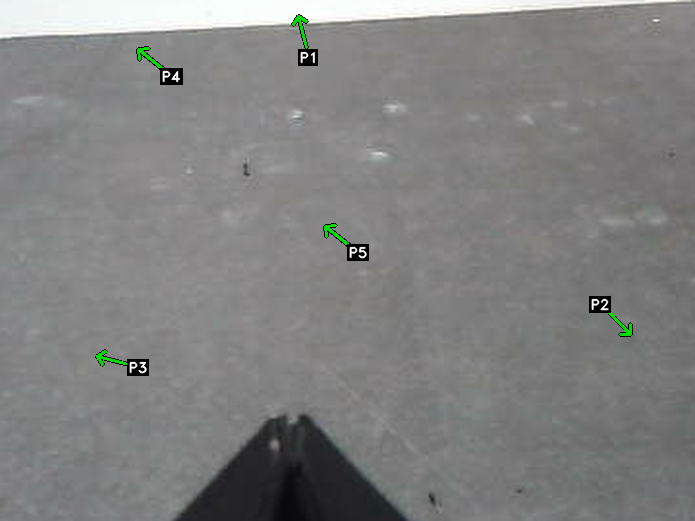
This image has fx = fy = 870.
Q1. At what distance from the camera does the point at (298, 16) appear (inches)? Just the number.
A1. 28.6

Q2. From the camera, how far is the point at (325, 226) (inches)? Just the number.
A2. 17.0

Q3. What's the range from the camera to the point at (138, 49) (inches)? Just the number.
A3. 26.7

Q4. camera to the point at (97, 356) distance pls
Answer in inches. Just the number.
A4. 13.5

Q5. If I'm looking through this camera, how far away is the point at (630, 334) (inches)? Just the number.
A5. 13.9

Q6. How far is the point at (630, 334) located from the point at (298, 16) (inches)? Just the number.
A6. 18.3

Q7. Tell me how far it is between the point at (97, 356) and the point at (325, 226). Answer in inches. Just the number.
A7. 5.4

